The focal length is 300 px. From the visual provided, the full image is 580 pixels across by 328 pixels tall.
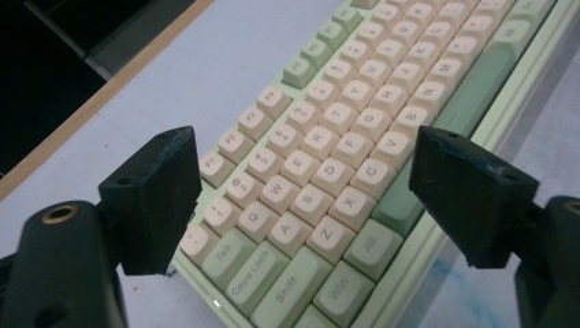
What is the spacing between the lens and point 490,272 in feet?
0.431

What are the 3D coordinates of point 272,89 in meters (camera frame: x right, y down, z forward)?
(-0.010, -0.048, 0.193)

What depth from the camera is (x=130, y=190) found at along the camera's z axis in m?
0.070

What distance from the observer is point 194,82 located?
1.010 feet

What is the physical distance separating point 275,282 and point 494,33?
0.610 feet

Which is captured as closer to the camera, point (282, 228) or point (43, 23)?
point (282, 228)

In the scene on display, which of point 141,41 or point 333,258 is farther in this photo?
point 141,41

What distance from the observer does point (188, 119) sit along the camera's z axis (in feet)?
0.910

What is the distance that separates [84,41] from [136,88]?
1.304 m

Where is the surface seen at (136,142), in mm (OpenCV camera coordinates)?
(-149, -20, 287)

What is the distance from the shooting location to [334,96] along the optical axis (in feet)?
0.595

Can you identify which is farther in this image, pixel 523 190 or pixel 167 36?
pixel 167 36

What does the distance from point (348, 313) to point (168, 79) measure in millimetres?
306

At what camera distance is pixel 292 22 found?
0.303 meters

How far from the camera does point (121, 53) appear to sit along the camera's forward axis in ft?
4.718

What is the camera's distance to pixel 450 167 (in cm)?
7.9

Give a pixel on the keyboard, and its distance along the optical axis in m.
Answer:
(356,170), 0.155 m

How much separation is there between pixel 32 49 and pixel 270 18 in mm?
1427
